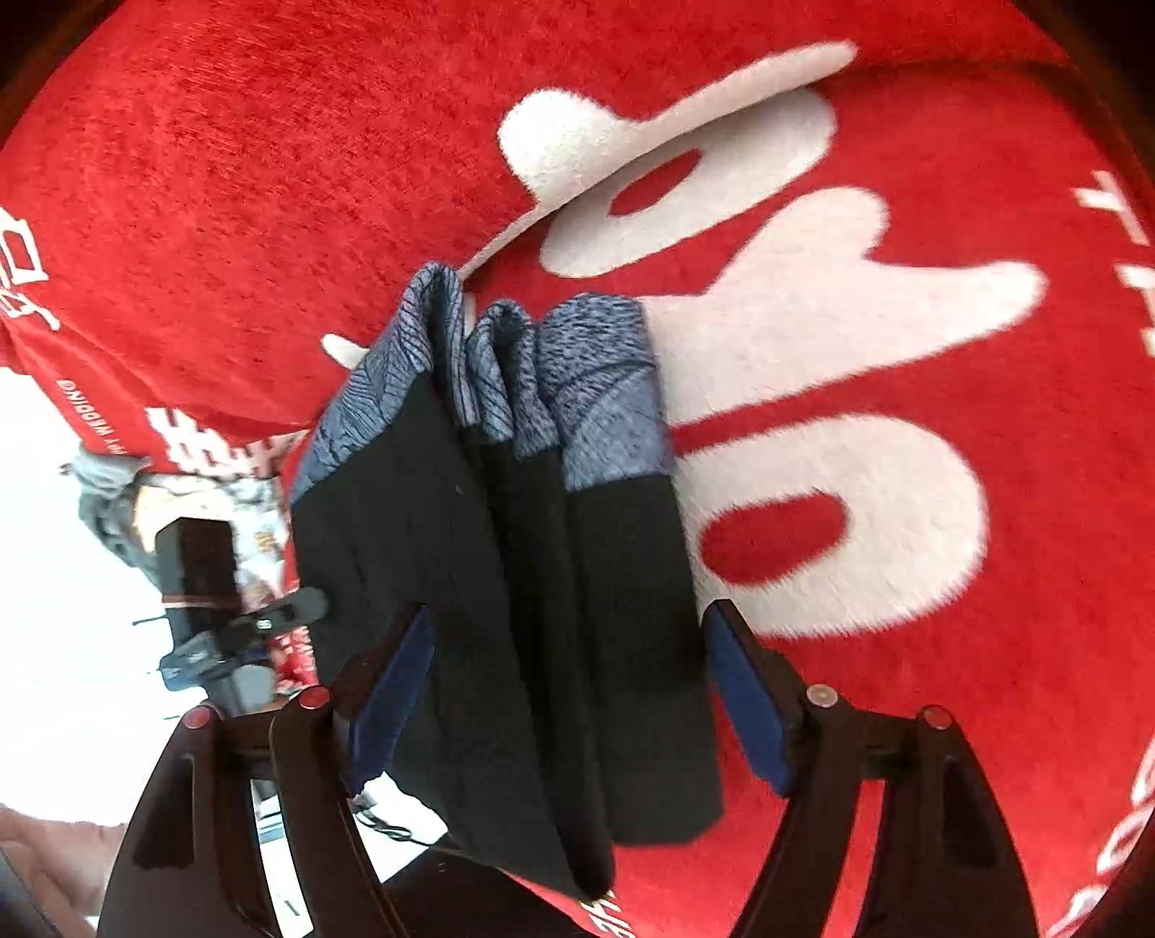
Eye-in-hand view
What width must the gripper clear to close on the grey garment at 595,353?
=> About 0.036 metres.
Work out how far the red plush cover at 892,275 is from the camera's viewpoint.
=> About 0.087 metres.
